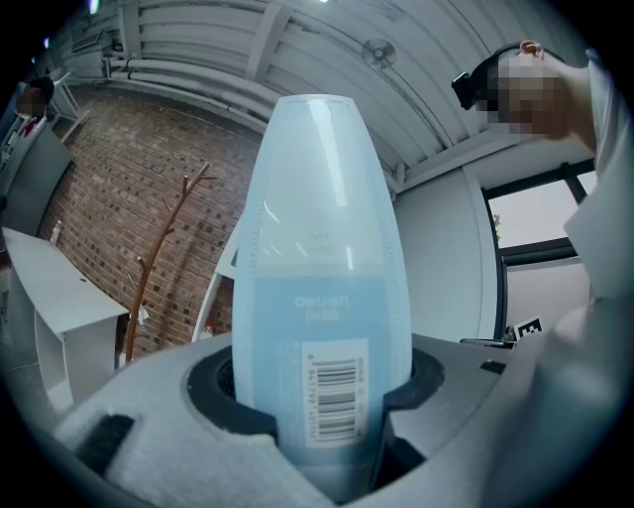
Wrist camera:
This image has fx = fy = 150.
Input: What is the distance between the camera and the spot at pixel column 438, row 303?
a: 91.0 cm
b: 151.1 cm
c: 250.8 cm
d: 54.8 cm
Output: a
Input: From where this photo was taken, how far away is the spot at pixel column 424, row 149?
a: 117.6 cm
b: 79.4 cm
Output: a
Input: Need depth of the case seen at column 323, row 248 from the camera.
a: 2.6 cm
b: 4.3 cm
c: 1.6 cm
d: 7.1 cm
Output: d
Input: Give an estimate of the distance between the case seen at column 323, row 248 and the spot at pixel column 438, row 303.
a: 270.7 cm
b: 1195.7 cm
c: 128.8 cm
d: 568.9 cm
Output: c
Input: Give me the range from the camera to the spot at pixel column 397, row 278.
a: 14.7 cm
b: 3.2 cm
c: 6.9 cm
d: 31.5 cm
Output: c
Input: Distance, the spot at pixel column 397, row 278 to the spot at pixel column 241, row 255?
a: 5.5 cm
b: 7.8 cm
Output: b
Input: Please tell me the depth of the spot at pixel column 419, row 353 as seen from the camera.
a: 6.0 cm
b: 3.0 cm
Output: a
